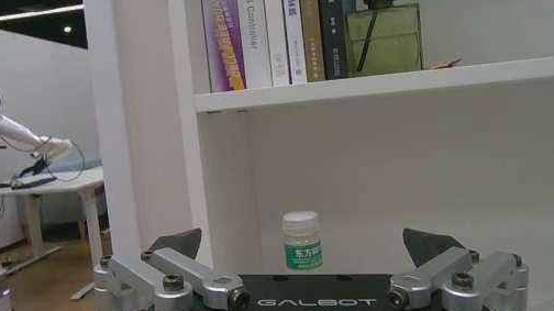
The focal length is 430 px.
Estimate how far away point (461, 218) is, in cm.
65.4
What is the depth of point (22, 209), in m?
4.048
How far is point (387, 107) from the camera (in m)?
0.658
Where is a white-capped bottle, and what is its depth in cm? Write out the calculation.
Position in the image: (301, 241)
Edges: (283, 242), (320, 239)
Size in the image = sqrt((320 - 283)^2 + (242 - 239)^2) = 37 px
Real size: about 4.1 cm
Depth = focal length * real size / size in the image = 430 * 4.1 / 37 = 47.6 cm
